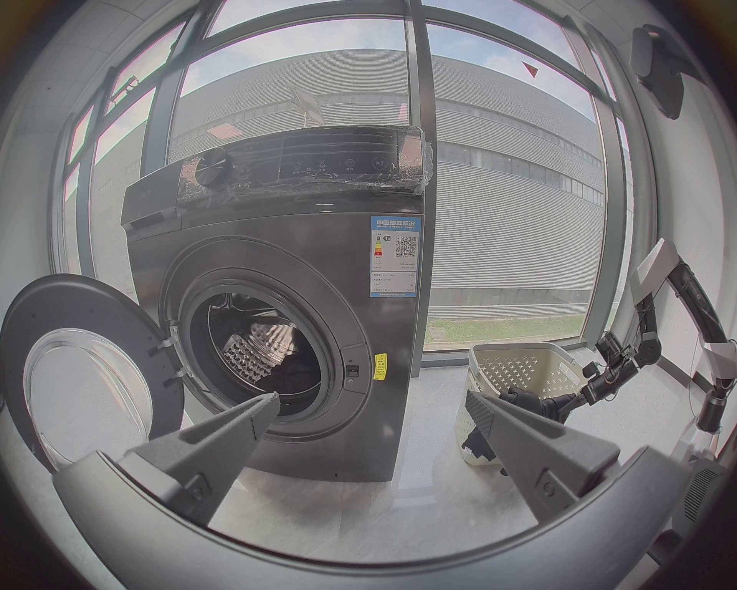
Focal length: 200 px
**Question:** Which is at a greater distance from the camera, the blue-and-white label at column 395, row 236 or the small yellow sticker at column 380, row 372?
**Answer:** the small yellow sticker

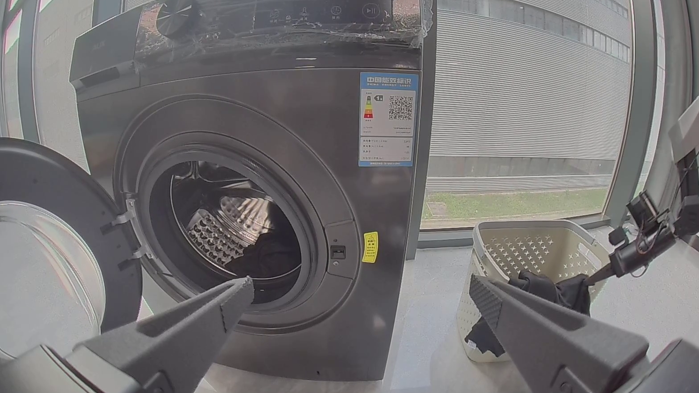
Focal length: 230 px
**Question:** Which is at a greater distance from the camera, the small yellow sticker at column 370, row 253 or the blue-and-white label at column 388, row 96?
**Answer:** the small yellow sticker

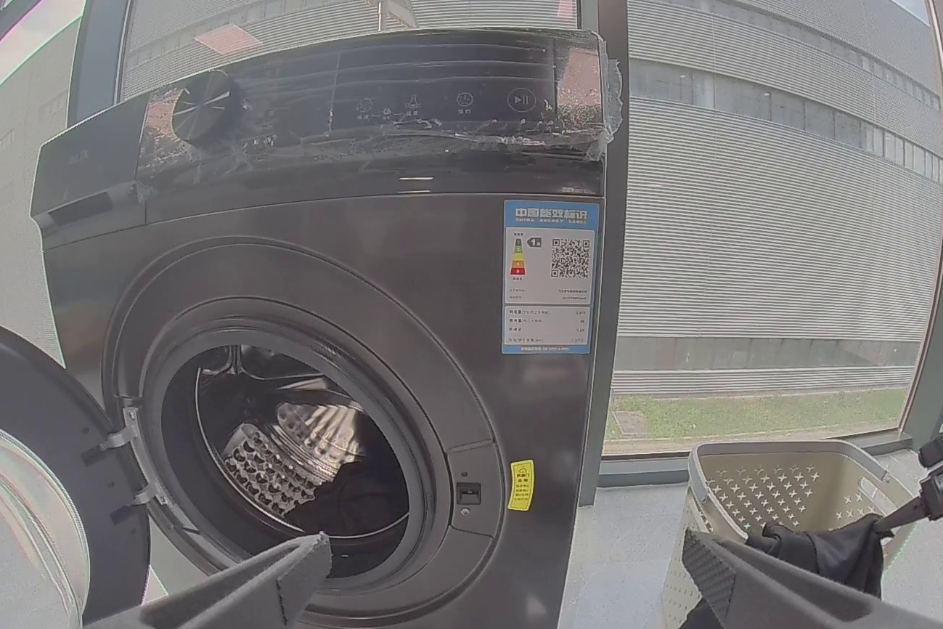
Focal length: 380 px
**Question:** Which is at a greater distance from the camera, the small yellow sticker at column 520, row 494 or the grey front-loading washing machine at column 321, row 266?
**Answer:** the small yellow sticker

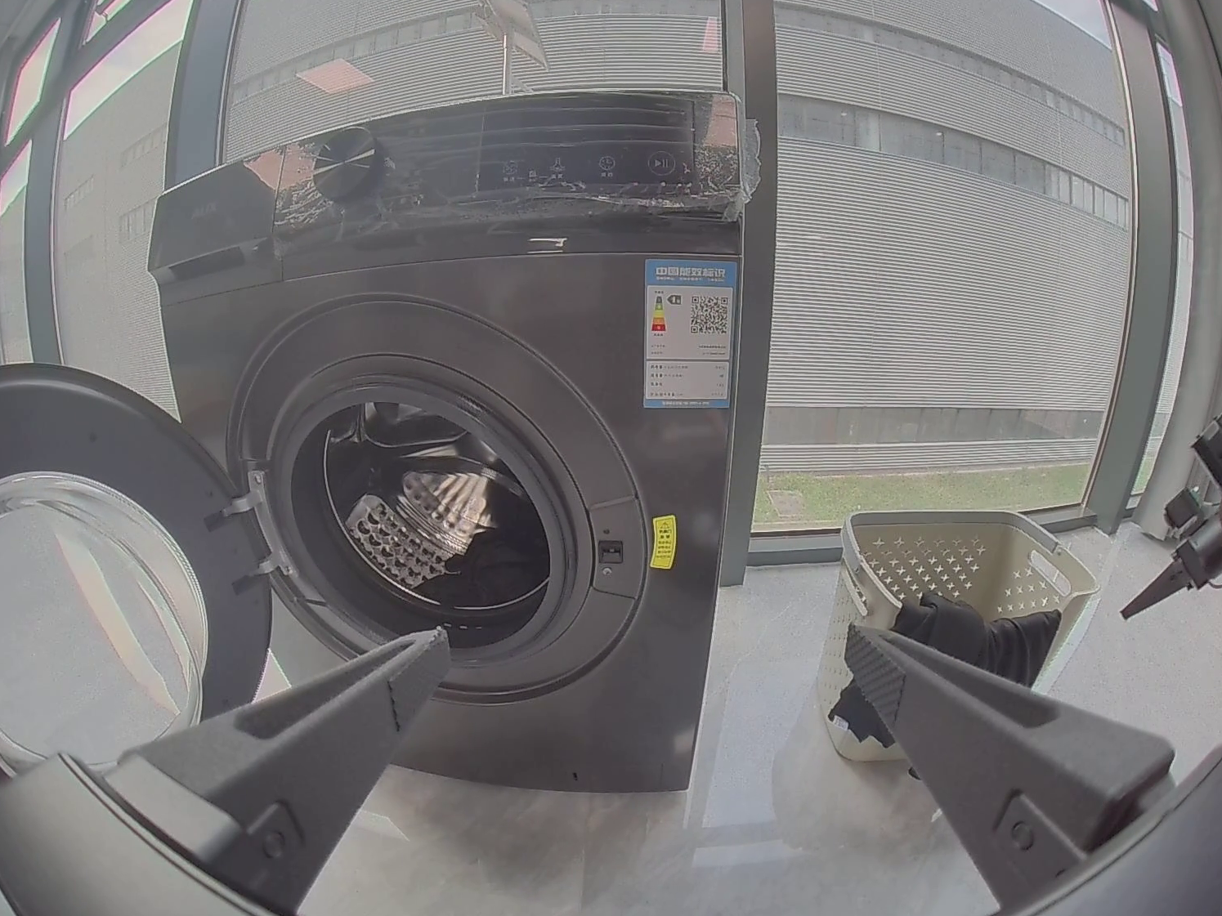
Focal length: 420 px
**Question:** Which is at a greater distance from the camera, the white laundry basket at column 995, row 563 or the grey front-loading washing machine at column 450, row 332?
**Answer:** the white laundry basket

